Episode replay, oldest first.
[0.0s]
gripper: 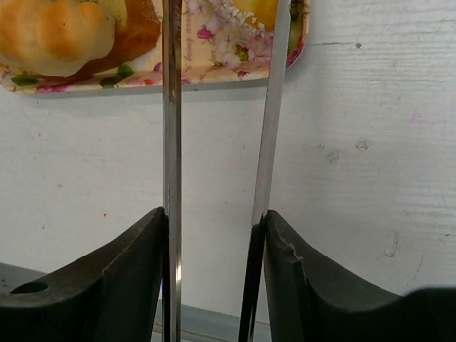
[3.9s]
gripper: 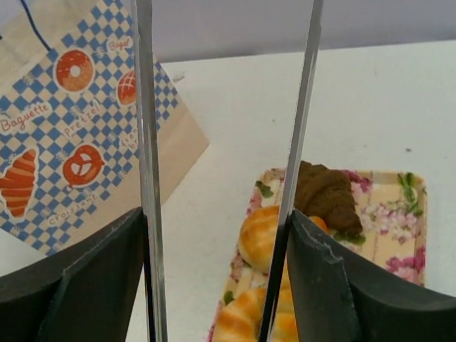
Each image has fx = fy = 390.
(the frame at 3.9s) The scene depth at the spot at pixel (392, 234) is seventeen inches.
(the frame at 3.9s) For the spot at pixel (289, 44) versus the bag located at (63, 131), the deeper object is the spot at pixel (289, 44).
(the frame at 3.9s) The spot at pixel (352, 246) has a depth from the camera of seventeen inches.
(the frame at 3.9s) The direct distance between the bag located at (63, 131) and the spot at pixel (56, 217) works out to four inches.
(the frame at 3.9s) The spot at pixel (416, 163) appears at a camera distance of nineteen inches.
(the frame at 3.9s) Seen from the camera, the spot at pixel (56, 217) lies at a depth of eighteen inches.
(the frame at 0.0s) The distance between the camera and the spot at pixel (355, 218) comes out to eight inches.
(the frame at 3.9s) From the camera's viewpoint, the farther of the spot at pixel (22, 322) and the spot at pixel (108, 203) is the spot at pixel (108, 203).
